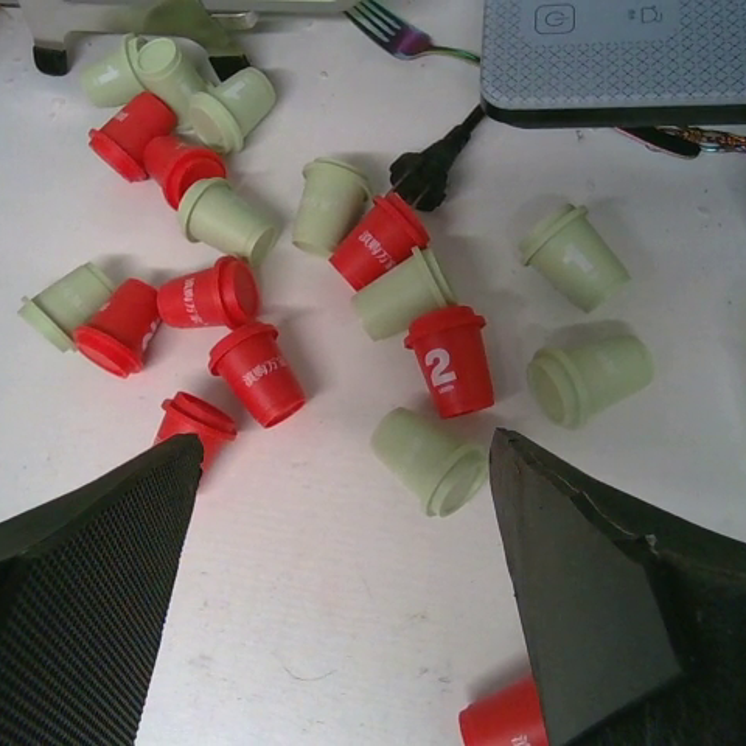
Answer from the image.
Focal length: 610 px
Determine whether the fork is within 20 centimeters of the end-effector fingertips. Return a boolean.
false
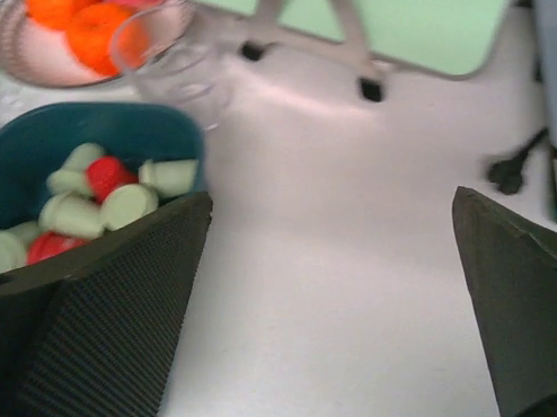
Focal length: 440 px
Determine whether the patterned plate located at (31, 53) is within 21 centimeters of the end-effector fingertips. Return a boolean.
false
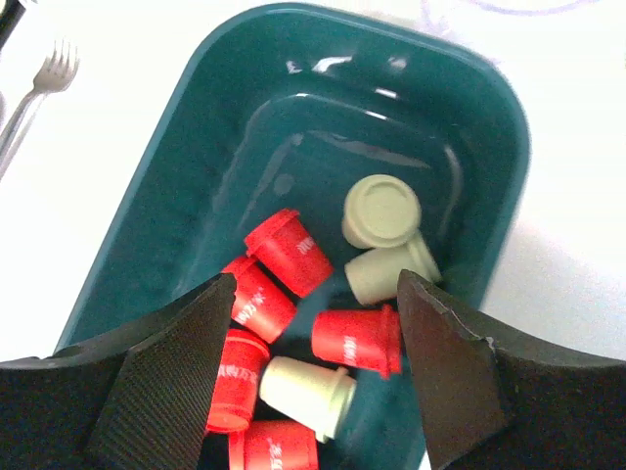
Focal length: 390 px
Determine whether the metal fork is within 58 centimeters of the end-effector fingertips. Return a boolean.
true
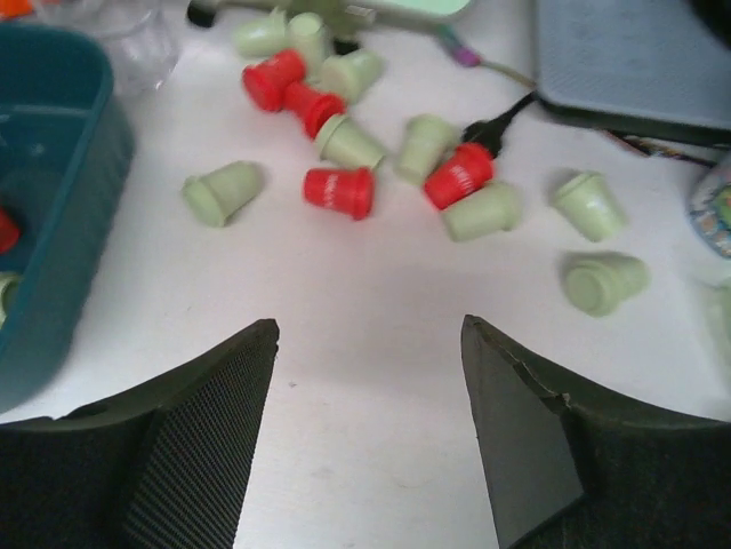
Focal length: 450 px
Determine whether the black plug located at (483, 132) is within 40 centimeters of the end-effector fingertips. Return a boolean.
true
